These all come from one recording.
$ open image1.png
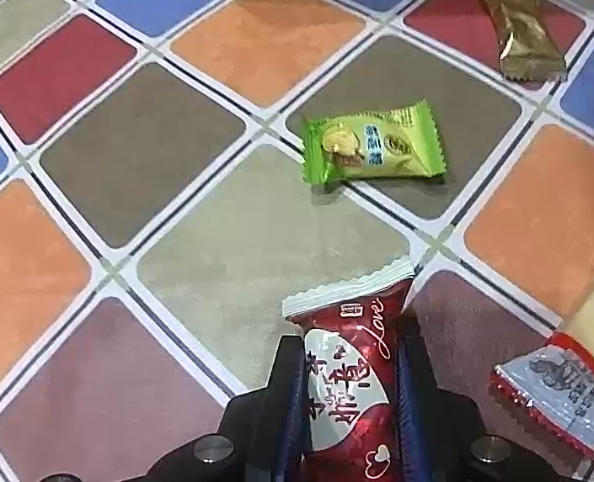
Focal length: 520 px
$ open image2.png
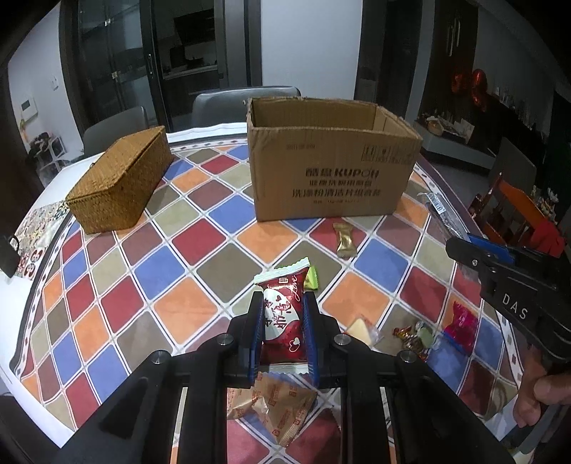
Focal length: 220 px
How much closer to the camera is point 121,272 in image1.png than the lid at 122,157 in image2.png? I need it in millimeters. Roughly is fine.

159 mm

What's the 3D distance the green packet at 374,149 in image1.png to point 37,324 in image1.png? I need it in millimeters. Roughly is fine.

126 mm

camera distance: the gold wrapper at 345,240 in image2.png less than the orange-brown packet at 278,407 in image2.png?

no

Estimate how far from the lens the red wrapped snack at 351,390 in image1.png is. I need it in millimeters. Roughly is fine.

103 mm

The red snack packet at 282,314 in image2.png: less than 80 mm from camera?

no

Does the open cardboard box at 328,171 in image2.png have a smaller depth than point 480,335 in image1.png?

no

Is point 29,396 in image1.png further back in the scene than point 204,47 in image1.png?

no

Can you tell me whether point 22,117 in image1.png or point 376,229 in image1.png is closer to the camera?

point 376,229 in image1.png

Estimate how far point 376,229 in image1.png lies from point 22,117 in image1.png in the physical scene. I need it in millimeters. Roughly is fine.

167 mm

